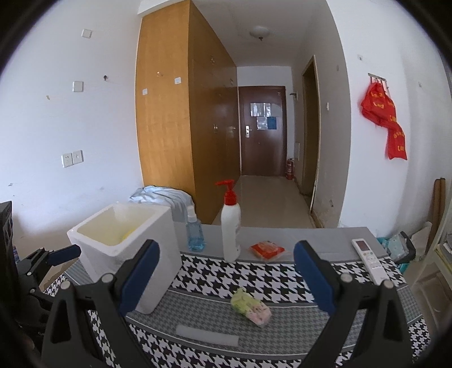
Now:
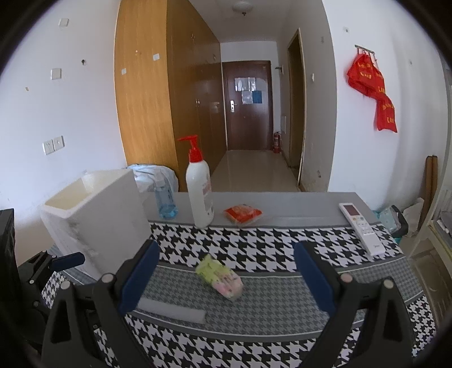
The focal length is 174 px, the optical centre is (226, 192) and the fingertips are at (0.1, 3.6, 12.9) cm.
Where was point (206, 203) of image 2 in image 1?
[237, 241]
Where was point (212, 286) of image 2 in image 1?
[245, 315]
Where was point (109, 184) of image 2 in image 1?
[151, 223]
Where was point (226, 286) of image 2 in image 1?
[257, 315]
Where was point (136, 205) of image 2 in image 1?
[171, 240]
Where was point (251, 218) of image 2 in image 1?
[276, 255]
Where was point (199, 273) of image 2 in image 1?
[234, 305]
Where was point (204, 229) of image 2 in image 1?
[232, 263]
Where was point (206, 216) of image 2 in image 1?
[235, 252]
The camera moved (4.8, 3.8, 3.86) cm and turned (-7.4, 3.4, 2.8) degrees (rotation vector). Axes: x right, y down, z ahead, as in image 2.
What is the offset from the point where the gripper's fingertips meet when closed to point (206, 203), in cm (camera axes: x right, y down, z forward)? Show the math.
Same point in image 1: (237, 241)
Lens distortion: small
Without the rotation = (237, 241) rotated by (7.4, -3.4, -2.8) degrees = (228, 217)
Parallax in x = 228 - 206 = 22 px
Pixels from centre = 228 - 226 = 2 px
Depth = (focal length * move right - pixels from centre * move ahead) / parallax = (174 * 4.8 - 2 * 3.86) / 22 = (835.2 - 7.72) / 22 = 827.48 / 22 = 37.6 cm
Right of the camera = (x - centre x) * depth / focal length = (206 - 226) * 37.6 / 174 = -4.3 cm
Down from the camera = (y - centre y) * depth / focal length = (203 - 192) * 37.6 / 174 = 2.4 cm
From the fingertips = (right, down, depth) - fingertips = (-4.3, 2.4, 37.6) - (0.1, 3.6, 12.9) = (-4.4, -1.2, 24.7) cm
Between the fingers? no
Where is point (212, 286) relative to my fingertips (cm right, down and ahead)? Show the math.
Same point in image 1: (245, 315)
Lens distortion: too large to triangulate
Depth ~ 22.6 cm
Right of the camera ~ -2.0 cm
Down from the camera ~ 13.6 cm
From the fingertips = (right, down, depth) - fingertips = (-2.0, 13.6, 22.6) - (0.1, 3.6, 12.9) = (-2.1, 10.0, 9.7) cm
Between the fingers? no
